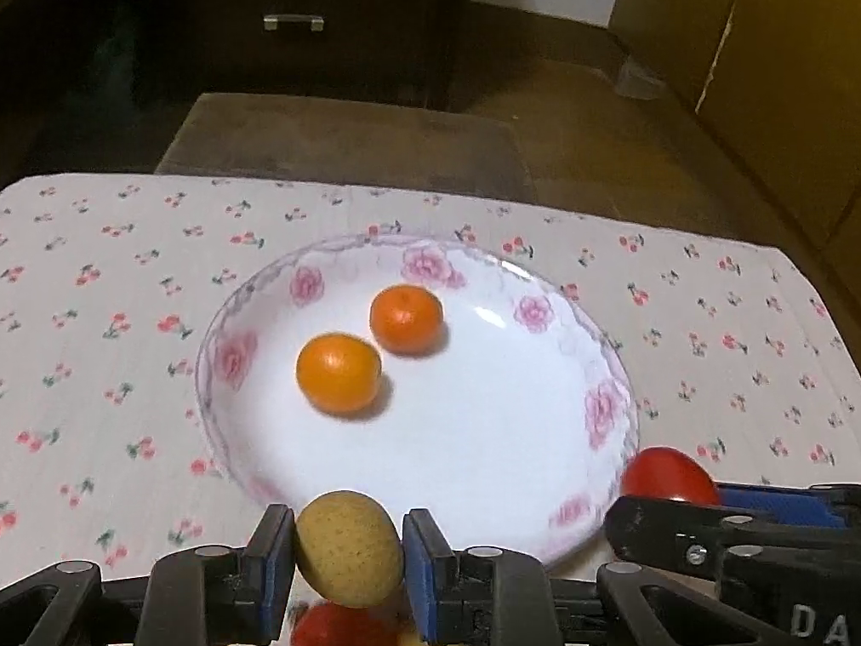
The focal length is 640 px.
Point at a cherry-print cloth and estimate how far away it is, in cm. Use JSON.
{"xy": [16, 426], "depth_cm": 26.2}
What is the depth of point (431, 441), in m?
0.277
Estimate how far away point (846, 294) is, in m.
0.682
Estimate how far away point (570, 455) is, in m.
0.268
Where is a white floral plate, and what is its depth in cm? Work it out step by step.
Pixel: (508, 431)
Opposite edges: (205, 336), (637, 437)
Size in the image = sqrt((637 - 205)^2 + (437 - 336)^2) = 444 px
Physical size: about 18.9 cm
Distance from the camera = focal length * physical size / size in the image = 640 * 18.9 / 444 = 27.2 cm
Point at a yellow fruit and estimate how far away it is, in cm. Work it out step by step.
Pixel: (347, 538)
Opposite edges: (349, 491), (349, 607)
Size in the image = 607 - 491 = 116 px
Physical size: about 2.8 cm
Distance from the camera = focal length * physical size / size in the image = 640 * 2.8 / 116 = 15.4 cm
